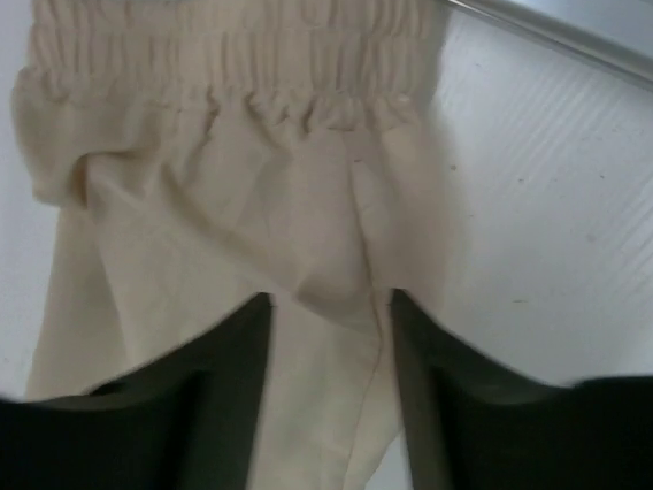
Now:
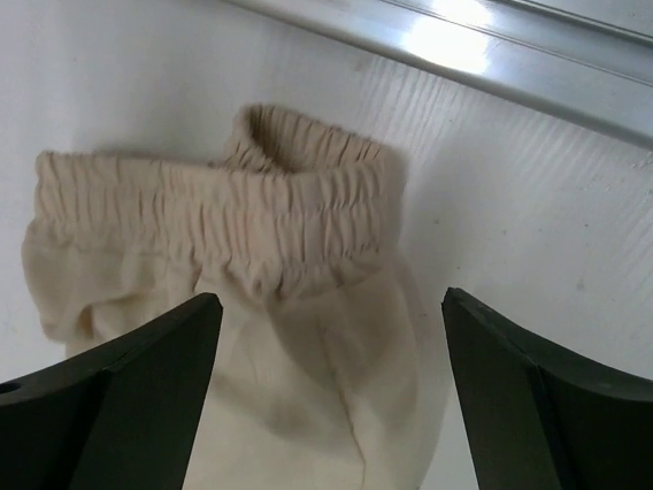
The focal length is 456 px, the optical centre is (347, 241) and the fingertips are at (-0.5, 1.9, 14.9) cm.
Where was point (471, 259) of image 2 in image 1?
[485, 206]
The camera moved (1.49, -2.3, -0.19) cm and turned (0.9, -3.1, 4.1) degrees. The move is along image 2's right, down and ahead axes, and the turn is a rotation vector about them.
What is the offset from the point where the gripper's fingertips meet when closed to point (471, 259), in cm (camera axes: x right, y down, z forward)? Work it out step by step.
Same point in image 1: (485, 206)
Lens distortion: small
With the camera's turn undone = (485, 206) rotated by (-0.9, 3.1, -4.1) degrees = (510, 202)
Parallax in y = 202 - 259 = -57 px
Pixels from centre = 202 - 241 = -39 px
Depth = (focal length * move down - pixels from centre * move ahead) / parallax = (456 * (-2.3) - (-39) * (-0.19)) / (-57) = (-1048.8 - 7.41) / (-57) = -1056.21 / (-57) = 18.5 cm
Right of the camera = (x - centre x) * depth / focal length = (471 - 347) * 18.5 / 456 = 5.0 cm
Down from the camera = (y - centre y) * depth / focal length = (259 - 241) * 18.5 / 456 = 0.7 cm
From the fingertips = (right, down, depth) - fingertips = (5.0, 0.7, 18.5) - (-0.5, 1.9, 14.9) = (5.5, -1.2, 3.6) cm
Between the fingers? no
